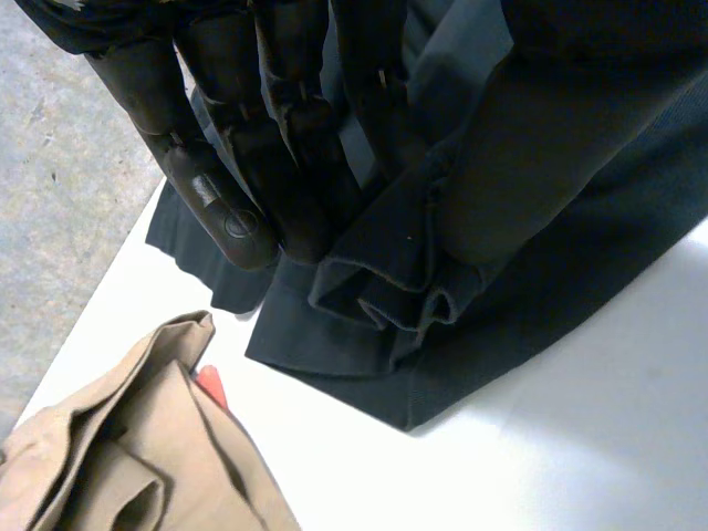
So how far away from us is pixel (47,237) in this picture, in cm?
about 50.9 cm
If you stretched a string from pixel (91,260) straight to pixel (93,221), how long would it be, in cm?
about 5.0 cm
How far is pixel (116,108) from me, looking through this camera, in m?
about 0.515 m
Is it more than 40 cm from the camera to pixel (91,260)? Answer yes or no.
yes
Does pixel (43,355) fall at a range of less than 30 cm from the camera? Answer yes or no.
no
